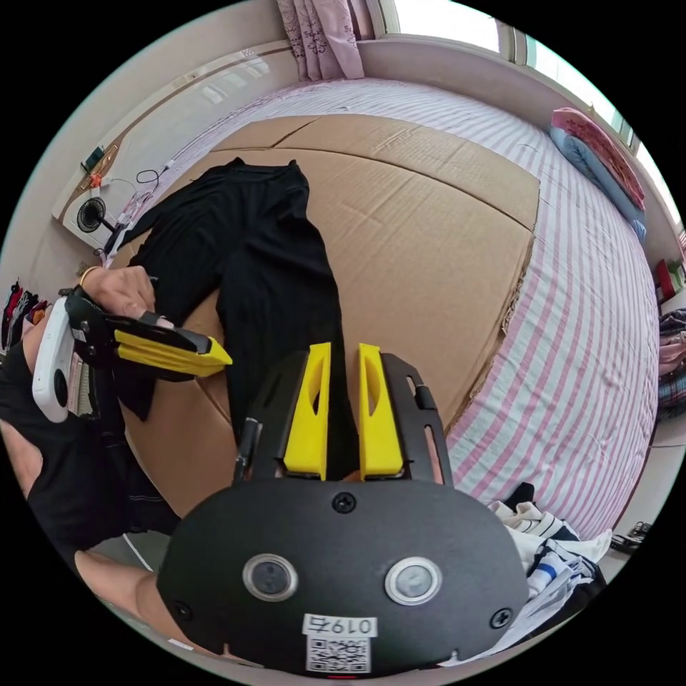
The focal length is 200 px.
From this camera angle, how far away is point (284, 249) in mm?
376

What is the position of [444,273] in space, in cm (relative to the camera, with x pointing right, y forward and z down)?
(18.3, 31.6, -13.3)

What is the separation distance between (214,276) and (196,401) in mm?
279

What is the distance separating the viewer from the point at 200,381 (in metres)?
0.360

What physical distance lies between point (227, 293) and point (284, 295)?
134 mm

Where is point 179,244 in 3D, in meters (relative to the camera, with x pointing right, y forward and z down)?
(-0.530, 0.480, -0.342)

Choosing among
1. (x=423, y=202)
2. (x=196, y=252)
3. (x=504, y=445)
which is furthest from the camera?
(x=196, y=252)

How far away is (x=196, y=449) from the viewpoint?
12.99 inches

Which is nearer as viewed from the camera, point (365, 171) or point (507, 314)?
point (507, 314)

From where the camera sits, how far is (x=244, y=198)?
1.520 feet

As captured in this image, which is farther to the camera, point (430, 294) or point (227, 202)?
point (227, 202)

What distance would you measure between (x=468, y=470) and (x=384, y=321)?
0.949 ft

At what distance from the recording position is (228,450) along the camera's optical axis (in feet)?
1.042

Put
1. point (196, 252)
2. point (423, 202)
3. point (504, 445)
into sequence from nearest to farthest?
point (504, 445)
point (423, 202)
point (196, 252)

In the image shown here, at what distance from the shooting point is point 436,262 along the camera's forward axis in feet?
1.060

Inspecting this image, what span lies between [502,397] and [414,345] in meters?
0.190

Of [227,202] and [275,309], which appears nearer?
[275,309]

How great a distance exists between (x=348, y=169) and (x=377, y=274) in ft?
1.231

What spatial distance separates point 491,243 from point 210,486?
30.26 inches

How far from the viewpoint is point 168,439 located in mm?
349

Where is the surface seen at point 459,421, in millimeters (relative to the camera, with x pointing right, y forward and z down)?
(193, 285, 118)

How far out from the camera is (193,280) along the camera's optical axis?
41.3cm

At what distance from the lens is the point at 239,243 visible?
40.8 cm
